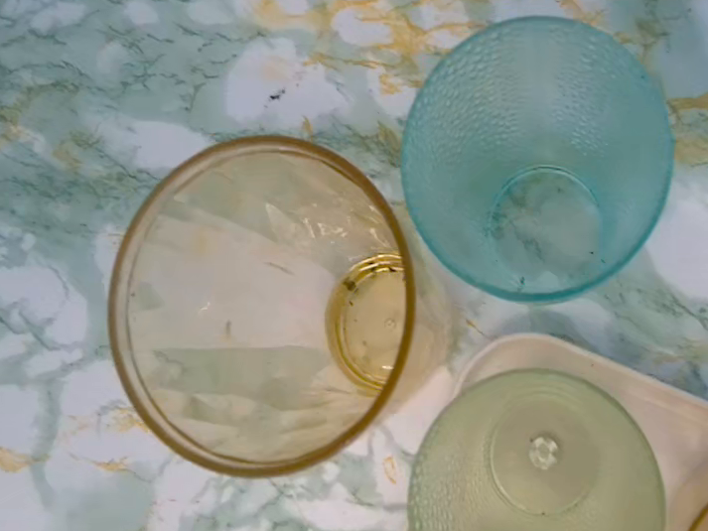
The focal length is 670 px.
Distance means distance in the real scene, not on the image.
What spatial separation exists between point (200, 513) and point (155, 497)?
2.4 cm

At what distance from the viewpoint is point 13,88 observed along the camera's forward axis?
1.290 ft

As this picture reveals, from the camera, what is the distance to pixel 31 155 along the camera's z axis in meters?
0.39

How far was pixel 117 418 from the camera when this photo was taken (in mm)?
353

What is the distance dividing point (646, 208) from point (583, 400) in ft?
0.18

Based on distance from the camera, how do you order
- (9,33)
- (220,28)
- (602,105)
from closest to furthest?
(602,105)
(220,28)
(9,33)

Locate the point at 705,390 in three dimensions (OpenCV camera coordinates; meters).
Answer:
(0.155, 0.051, 0.267)

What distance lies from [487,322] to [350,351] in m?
0.07

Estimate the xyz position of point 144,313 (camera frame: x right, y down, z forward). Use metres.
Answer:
(-0.055, 0.013, 0.202)

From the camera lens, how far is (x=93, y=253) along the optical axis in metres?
0.37

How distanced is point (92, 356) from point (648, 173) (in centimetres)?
28.5

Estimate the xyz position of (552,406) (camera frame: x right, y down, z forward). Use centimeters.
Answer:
(6.1, 4.0, 19.1)

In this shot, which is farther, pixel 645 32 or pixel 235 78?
pixel 235 78

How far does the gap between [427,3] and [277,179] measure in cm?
17.0

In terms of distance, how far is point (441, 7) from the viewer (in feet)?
1.07

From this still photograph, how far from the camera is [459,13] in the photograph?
0.32 m

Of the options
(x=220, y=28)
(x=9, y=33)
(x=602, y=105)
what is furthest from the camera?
(x=9, y=33)

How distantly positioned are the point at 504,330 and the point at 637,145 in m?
0.13

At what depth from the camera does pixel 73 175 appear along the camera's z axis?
0.38 metres

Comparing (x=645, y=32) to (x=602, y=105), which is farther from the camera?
(x=645, y=32)

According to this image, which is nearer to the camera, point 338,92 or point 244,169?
point 244,169

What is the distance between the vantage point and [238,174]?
0.20 m

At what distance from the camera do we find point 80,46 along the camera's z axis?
38.4 cm
